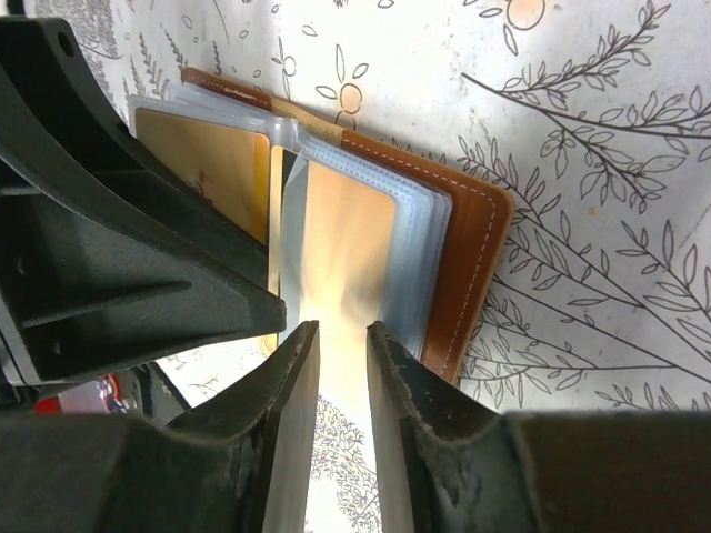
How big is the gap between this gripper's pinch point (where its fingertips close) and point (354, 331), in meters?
0.009

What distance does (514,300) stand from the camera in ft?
0.413

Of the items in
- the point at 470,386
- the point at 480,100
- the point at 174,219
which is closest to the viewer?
the point at 480,100

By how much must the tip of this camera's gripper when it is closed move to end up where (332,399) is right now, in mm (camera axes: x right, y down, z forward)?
(-5, 30, 32)

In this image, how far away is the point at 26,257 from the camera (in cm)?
13.5

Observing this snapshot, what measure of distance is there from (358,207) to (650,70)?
2.96 inches

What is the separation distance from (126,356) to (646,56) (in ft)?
0.527

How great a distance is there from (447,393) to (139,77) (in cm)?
24.4

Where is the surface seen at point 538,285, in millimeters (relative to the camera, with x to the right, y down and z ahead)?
(45, 5, 120)

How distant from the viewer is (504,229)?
11.8cm

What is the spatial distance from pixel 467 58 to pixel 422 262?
2.06 inches

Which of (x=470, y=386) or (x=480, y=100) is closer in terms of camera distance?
(x=480, y=100)

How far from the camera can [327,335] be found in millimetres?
168

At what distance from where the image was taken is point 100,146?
0.160 metres

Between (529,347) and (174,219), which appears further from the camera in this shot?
(174,219)

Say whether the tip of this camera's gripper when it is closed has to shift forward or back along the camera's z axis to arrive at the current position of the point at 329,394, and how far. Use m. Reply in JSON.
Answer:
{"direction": "forward", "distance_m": 0.032}

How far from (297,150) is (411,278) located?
53 millimetres

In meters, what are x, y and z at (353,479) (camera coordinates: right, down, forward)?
(-0.001, 0.091, 0.203)

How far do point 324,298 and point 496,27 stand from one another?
0.307 feet

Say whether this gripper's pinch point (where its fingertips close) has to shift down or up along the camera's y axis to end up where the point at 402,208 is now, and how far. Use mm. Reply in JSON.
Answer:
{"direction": "up", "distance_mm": 35}

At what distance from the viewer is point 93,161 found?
161 mm

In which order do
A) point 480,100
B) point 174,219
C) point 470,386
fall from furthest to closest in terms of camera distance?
point 174,219 → point 470,386 → point 480,100

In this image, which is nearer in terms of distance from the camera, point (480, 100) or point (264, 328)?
point (480, 100)

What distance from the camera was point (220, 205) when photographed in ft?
0.597

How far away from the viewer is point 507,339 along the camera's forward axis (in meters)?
0.130

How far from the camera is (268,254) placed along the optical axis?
180 millimetres

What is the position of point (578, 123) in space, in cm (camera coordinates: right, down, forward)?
(4.8, -3.1, 10.4)
